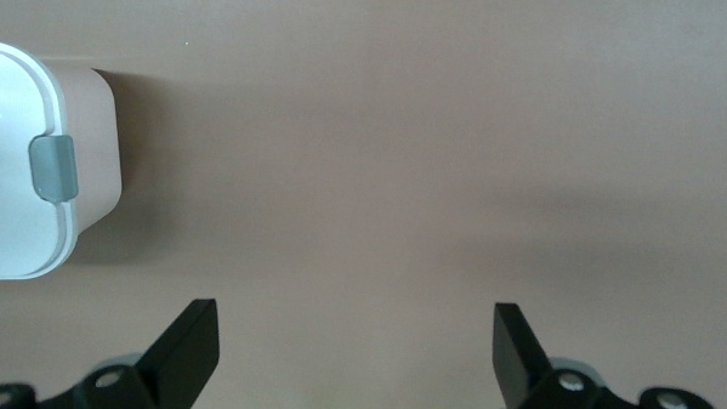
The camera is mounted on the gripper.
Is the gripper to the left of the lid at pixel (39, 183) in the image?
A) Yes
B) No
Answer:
B
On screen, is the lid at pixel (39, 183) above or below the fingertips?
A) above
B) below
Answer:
A
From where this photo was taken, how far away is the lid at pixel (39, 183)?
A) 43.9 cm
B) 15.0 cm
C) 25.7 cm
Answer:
A
